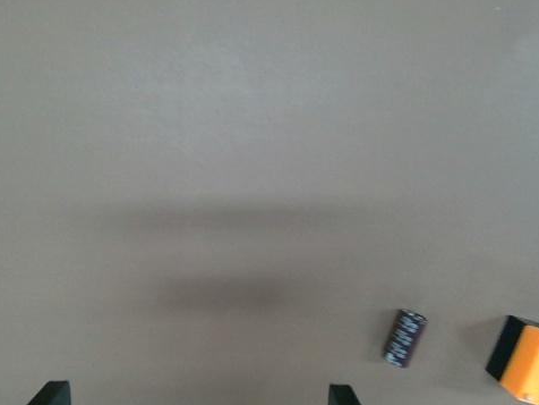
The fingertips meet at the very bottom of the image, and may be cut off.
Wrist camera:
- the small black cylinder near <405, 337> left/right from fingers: right 21 centimetres
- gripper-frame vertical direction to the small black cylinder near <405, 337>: down
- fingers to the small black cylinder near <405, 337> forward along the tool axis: 32 centimetres
